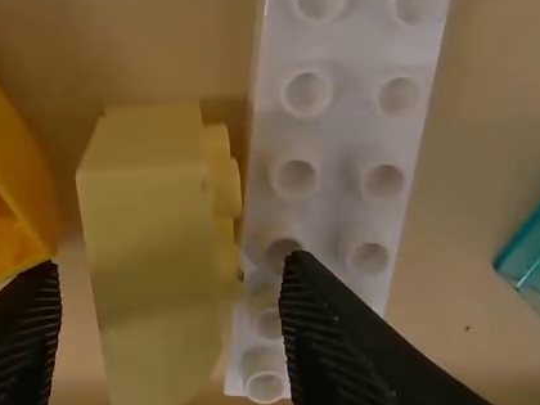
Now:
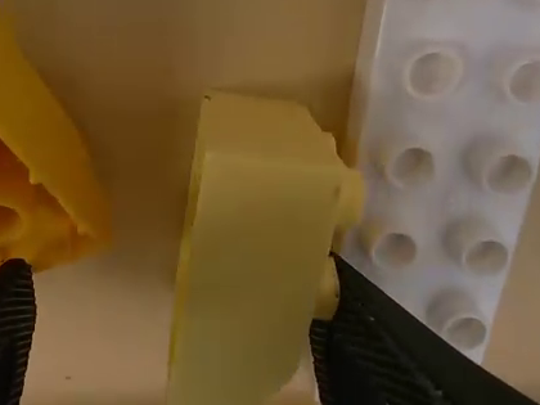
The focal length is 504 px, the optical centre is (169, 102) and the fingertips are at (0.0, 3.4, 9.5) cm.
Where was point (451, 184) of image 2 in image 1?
[333, 193]
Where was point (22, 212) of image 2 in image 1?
out of view
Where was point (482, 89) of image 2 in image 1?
[354, 105]
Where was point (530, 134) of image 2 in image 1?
[400, 145]
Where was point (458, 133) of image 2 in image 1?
[335, 146]
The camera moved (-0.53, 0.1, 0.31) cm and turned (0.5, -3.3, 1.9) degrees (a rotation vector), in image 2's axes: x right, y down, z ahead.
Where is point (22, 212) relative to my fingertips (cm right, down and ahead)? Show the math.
Same point in image 1: out of view, so can't triangulate
Depth: about 8.4 cm
Right of the camera = (x - centre x) * depth / focal length = (22 - 169) * 8.4 / 504 = -2.4 cm
Down from the camera = (y - centre y) * depth / focal length = (212 - 102) * 8.4 / 504 = 1.8 cm
From the fingertips = (right, down, depth) - fingertips = (-2.4, 1.8, 8.4) - (0.0, 3.4, 9.5) = (-2.4, -1.6, -1.1) cm
Between the fingers? no
